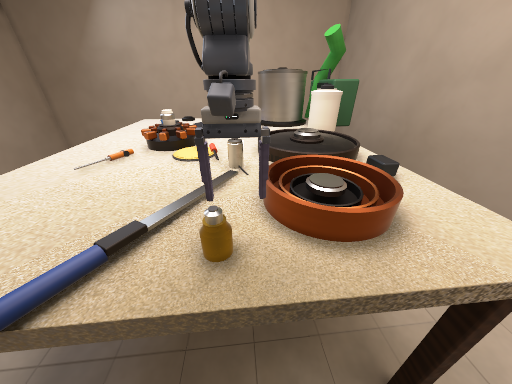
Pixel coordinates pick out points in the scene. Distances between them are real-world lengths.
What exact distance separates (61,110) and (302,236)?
348.5 centimetres

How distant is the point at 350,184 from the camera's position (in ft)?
1.746

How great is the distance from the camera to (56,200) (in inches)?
20.63

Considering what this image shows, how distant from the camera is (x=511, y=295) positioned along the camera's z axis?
326mm

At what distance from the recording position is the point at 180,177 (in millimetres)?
651

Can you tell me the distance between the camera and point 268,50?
2.379m

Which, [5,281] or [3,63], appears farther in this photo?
[3,63]

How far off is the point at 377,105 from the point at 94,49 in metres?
3.140

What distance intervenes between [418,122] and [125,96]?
312.7 centimetres

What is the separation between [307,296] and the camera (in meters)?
0.286

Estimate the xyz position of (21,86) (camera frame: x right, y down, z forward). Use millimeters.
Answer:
(-2563, -1153, 2130)

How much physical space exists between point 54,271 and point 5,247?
0.693 ft

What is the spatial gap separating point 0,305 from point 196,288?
0.228 meters

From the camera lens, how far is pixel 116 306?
273mm

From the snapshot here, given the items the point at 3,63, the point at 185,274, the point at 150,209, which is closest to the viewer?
the point at 185,274

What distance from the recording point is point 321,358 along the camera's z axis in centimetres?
82.9

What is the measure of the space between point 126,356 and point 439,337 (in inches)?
44.98

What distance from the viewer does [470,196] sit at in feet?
3.850

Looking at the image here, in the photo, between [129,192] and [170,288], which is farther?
[129,192]

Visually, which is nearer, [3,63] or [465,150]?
[465,150]

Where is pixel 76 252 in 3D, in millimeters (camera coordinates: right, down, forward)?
(-333, 112, 361)

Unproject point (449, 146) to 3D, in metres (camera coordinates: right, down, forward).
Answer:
(1.267, -0.298, 1.276)

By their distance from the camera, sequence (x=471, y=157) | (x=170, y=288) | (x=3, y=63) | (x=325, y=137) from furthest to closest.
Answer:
(x=3, y=63), (x=471, y=157), (x=325, y=137), (x=170, y=288)
